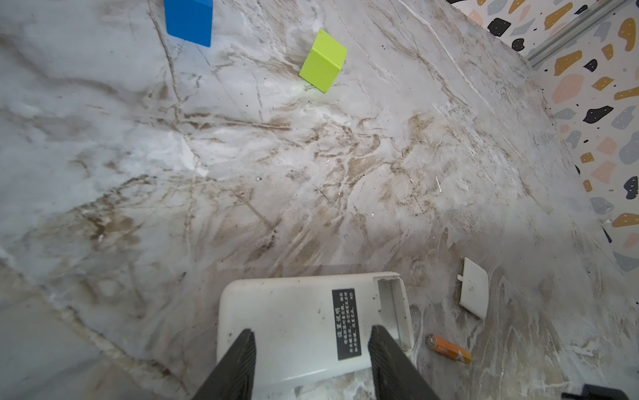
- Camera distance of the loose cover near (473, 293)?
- 22.9 centimetres
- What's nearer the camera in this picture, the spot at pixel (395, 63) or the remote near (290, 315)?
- the remote near (290, 315)
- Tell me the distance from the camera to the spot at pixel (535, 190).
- 38.9 centimetres
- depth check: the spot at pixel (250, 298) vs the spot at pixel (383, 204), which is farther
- the spot at pixel (383, 204)
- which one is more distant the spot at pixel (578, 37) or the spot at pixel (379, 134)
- the spot at pixel (578, 37)
